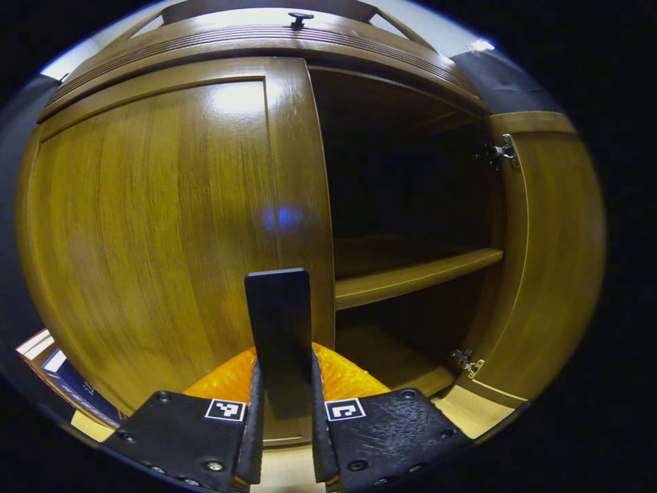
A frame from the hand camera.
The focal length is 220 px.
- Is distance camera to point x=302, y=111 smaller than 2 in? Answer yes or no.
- no
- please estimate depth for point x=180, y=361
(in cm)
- about 11.2 cm
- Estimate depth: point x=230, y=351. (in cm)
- about 12.3 cm
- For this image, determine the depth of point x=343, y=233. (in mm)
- about 437 mm
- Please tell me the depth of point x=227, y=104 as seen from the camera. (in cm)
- about 9.6 cm
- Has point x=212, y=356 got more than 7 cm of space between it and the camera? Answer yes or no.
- yes
